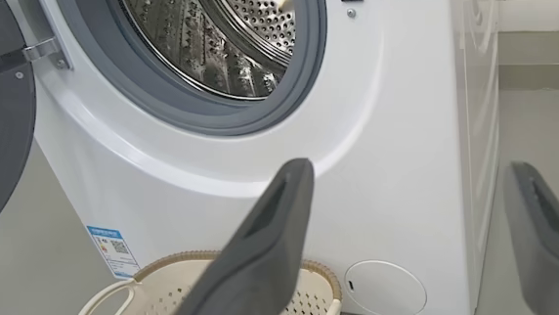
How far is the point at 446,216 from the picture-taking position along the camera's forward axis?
0.493 metres

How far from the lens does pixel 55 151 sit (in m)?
0.735

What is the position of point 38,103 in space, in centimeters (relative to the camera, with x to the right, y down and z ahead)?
(-29.8, -7.2, 68.3)

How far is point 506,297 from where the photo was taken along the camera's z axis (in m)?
0.629

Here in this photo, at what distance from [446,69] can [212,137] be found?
30.7cm

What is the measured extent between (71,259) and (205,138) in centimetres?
48.6

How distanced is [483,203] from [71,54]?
1.794 ft

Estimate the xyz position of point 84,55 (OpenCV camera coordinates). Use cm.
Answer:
(-22.3, -12.1, 61.3)

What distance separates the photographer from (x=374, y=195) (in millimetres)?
522

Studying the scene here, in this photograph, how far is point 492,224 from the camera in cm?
74.2

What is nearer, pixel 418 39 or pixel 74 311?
pixel 418 39

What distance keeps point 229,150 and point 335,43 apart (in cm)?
21.2

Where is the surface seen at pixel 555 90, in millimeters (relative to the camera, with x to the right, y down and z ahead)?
(656, -153, 1048)

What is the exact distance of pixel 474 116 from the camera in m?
0.511

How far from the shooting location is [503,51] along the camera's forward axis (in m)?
1.081

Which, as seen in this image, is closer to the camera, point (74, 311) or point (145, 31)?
point (145, 31)

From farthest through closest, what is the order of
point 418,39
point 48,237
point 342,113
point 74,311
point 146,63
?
point 48,237
point 74,311
point 146,63
point 342,113
point 418,39

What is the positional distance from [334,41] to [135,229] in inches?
17.57

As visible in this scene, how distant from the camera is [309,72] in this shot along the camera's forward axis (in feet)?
1.592

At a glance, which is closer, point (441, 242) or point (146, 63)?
point (441, 242)

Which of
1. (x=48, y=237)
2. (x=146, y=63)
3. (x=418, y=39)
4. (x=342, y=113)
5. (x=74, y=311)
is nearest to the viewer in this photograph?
(x=418, y=39)

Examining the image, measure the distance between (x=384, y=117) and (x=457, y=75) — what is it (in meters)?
0.084

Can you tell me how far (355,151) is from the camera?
49.9 centimetres
